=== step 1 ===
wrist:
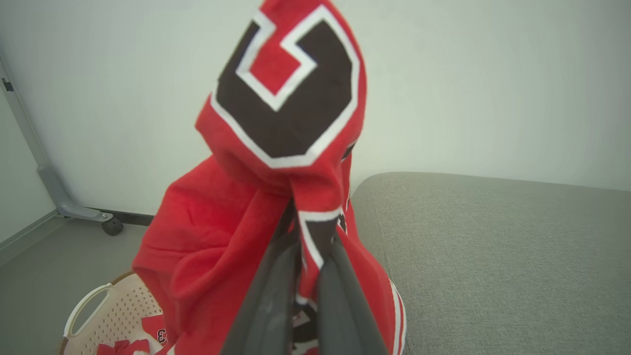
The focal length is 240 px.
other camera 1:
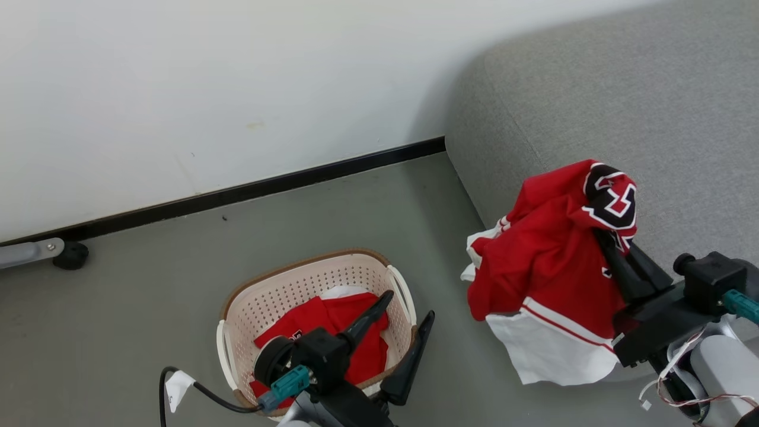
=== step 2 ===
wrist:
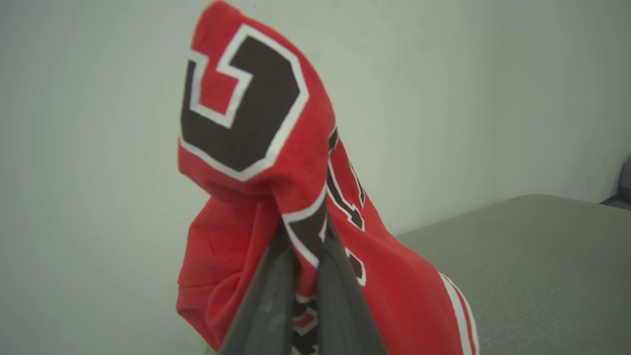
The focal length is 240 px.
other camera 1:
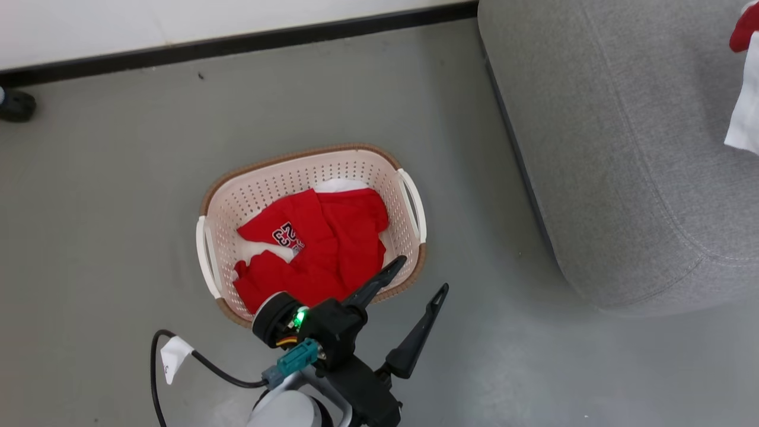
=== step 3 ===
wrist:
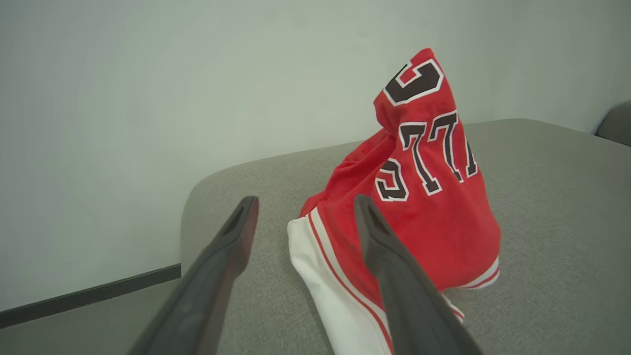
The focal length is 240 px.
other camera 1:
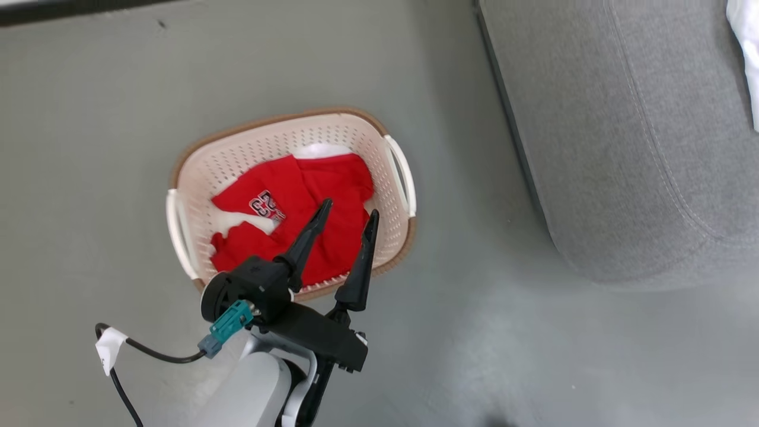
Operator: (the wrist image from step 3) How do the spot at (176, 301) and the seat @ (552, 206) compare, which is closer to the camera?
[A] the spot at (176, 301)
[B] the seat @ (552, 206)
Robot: A
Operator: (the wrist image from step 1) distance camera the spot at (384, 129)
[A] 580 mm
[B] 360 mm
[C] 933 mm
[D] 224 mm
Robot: A
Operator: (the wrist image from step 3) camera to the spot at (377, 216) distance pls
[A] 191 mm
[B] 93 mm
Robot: B
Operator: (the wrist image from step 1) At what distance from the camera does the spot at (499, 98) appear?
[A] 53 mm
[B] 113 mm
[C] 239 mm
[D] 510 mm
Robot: D
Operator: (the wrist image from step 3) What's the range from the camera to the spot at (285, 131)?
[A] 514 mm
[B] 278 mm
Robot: A
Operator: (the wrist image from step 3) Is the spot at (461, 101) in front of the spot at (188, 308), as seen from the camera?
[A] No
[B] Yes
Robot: A
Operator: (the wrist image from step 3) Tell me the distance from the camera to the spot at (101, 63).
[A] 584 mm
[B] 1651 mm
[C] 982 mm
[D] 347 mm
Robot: D
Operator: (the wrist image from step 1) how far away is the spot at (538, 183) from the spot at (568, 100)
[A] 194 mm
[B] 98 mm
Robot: A
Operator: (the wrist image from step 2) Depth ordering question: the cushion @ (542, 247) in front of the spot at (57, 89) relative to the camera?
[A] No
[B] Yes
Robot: A
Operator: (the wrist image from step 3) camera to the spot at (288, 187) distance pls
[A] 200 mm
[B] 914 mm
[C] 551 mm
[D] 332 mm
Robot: D
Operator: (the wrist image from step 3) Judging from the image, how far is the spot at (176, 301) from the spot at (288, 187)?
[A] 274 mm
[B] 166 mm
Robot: A
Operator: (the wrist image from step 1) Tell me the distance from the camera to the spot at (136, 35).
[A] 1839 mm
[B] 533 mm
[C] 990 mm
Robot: B
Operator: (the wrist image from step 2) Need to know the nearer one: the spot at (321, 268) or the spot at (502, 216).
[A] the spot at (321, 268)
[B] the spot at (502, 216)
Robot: A
